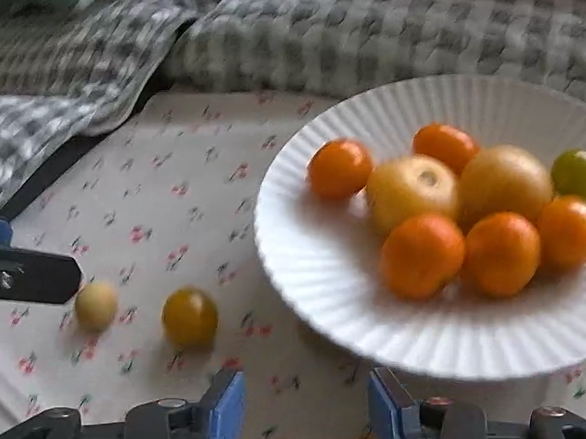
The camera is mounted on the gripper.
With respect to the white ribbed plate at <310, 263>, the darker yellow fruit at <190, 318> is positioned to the left in the frame.
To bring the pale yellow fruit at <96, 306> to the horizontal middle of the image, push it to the right.
